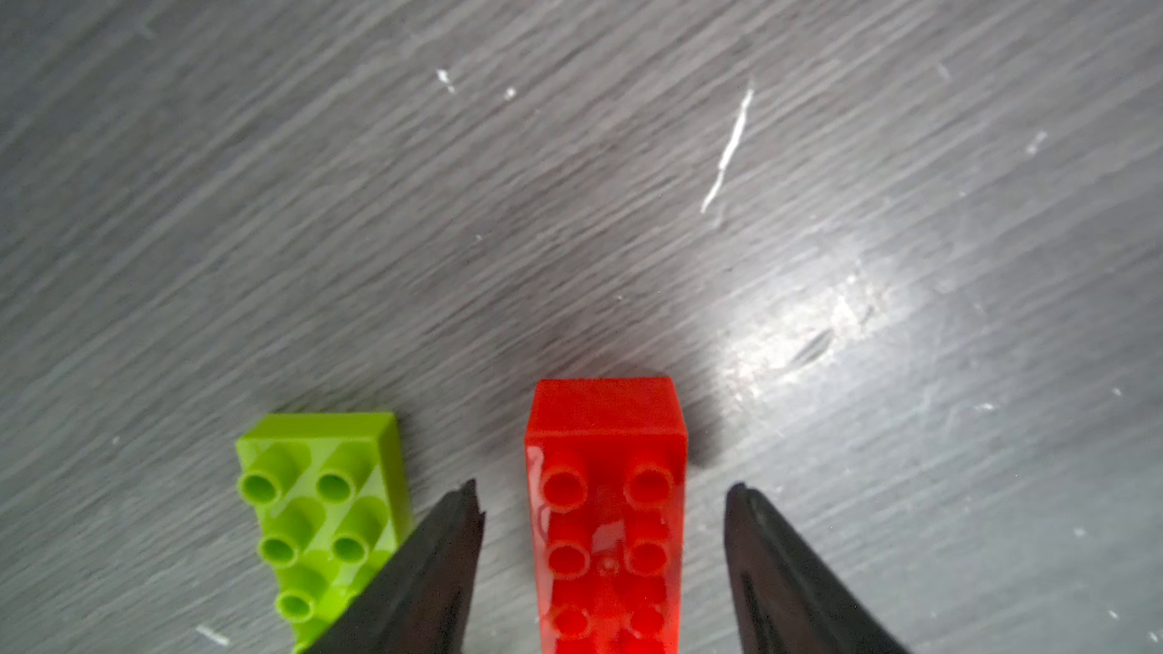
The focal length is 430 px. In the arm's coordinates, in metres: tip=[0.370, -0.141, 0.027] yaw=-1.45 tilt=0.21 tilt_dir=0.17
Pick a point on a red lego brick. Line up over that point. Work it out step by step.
Red lego brick: pixel (606, 428)
Where the gripper would land: (595, 515)
Gap right in the image ≈ 0.002 m
Gap up in the image ≈ 0.026 m
Image right, in the arm's axes = (cos(yaw), sin(yaw)) = (cos(-1.45), sin(-1.45)) = (0.121, -0.993)
Image up, in the arm's axes = (-sin(yaw), cos(yaw)) = (0.993, 0.121)
Move = gap right * image right + gap up * image up = 0.002 * (0.121, -0.993) + 0.026 * (0.993, 0.121) = (0.026, 0.001) m
Goal = tip + move = (0.370, -0.141) + (0.026, 0.001) = (0.396, -0.140) m
Length of the move = sqrt(0.026^2 + 0.001^2) = 0.026 m
Lined up to begin with (within 0.02 m)? 0.026 >= 0.02, so no
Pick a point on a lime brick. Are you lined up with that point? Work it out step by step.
Lime brick: pixel (321, 481)
Where the gripper would land: (595, 515)
Gap right in the image ≈ -0.058 m
Gap up in the image ≈ 0.011 m
Image right, in the arm's axes = (cos(yaw), sin(yaw)) = (cos(-1.45), sin(-1.45)) = (0.121, -0.993)
Image up, in the arm's axes = (-sin(yaw), cos(yaw)) = (0.993, 0.121)
Move = gap right * image right + gap up * image up = -0.058 * (0.121, -0.993) + 0.011 * (0.993, 0.121) = (0.004, 0.059) m
Goal = tip + move = (0.370, -0.141) + (0.004, 0.059) = (0.374, -0.082) m
Length of the move = sqrt(0.004^2 + 0.059^2) = 0.059 m
Lined up (within 0.02 m)? 0.059 >= 0.02, so no
